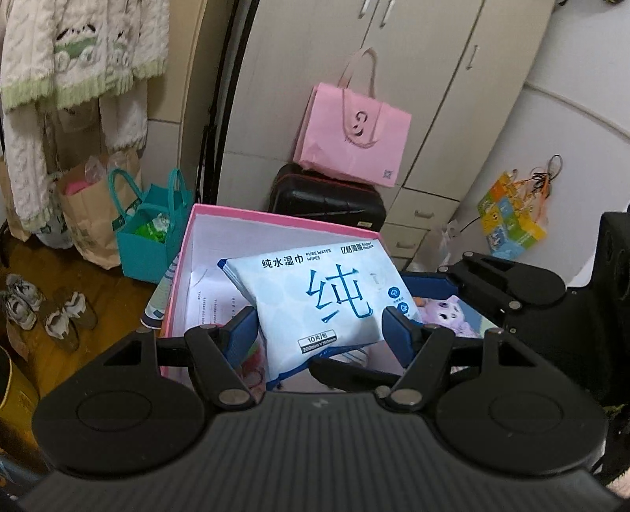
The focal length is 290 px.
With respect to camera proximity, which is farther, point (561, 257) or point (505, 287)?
point (561, 257)

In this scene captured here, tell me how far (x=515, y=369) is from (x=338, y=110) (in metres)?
0.849

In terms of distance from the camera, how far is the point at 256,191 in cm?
103.2

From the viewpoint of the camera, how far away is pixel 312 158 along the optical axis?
0.821 meters

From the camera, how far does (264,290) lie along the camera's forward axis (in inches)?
6.00

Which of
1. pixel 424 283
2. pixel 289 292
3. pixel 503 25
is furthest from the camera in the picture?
pixel 503 25

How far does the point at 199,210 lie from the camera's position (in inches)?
10.46

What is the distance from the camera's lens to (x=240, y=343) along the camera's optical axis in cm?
11.7

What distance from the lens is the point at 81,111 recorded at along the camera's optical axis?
724 mm

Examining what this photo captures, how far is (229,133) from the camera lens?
2.851 feet

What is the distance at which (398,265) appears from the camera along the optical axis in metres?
1.442

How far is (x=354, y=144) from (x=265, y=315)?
776mm

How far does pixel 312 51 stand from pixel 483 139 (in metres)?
0.760

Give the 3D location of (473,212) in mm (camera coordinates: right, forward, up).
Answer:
(680, 1153, 134)

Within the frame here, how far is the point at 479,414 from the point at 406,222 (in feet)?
4.155

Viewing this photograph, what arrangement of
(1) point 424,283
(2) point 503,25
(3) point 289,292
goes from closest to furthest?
(3) point 289,292, (1) point 424,283, (2) point 503,25

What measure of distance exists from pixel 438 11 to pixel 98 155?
3.990 ft

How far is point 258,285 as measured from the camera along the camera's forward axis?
6.03 inches

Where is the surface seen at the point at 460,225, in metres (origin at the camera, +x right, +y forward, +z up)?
(0.647, 1.224, 0.082)

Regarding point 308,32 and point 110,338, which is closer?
point 308,32

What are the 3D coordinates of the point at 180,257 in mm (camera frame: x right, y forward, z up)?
(-105, 207, -11)

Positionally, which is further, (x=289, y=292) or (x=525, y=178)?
(x=525, y=178)

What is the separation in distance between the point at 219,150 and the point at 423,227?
0.934 m
